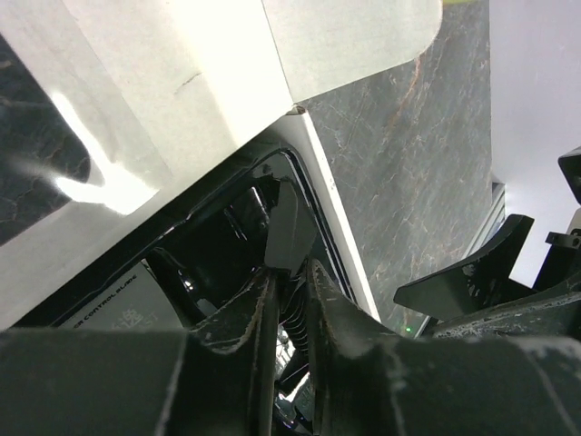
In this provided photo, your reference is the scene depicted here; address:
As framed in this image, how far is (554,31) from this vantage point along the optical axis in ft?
1.331

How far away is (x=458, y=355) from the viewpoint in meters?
0.032

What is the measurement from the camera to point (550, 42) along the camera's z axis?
41.5 cm

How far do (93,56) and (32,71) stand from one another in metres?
0.013

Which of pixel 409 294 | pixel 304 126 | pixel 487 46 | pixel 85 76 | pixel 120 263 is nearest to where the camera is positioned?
pixel 85 76

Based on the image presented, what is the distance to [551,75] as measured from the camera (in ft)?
1.430

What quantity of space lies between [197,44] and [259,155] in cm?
4.6

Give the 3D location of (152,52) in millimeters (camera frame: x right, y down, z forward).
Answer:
(-37, -44, 92)

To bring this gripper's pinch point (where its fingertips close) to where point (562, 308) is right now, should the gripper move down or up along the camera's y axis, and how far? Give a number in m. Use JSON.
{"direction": "down", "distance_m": 0.027}

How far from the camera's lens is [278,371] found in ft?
0.596

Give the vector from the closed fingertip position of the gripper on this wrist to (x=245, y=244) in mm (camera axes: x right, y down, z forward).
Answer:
(-21, -7, 12)

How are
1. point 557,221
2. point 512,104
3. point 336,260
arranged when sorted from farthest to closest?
point 557,221 > point 512,104 > point 336,260

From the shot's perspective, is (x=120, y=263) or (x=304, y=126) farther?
(x=304, y=126)

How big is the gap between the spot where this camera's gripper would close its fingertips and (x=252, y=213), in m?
0.028

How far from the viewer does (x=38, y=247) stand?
8.3 centimetres

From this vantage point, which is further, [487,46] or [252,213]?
[487,46]

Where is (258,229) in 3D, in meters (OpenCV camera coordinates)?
(-0.017, 0.005, 0.162)

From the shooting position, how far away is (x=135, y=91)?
9.1cm

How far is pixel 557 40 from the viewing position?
410mm

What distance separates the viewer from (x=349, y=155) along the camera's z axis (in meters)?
0.267

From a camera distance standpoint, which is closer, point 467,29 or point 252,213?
point 252,213

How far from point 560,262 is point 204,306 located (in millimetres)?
246

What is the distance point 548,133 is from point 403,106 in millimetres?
308

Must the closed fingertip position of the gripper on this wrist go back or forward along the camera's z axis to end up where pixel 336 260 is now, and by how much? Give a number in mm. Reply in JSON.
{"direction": "forward", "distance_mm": 34}

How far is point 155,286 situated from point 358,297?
11.7 cm

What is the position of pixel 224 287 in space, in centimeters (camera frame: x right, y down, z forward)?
(-3.1, 3.0, 15.7)

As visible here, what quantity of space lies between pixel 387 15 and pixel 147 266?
0.113 metres
